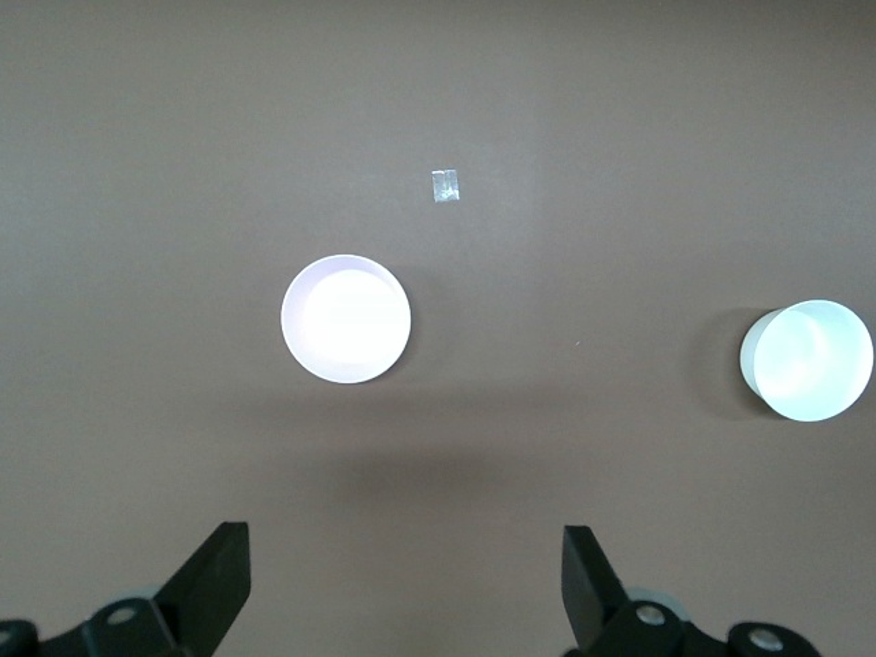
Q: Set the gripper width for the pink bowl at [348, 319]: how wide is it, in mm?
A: 124 mm
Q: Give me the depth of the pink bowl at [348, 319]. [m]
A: 0.532 m
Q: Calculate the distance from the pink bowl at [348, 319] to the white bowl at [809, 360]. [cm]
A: 47.4 cm
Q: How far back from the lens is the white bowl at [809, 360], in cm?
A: 54.2 cm
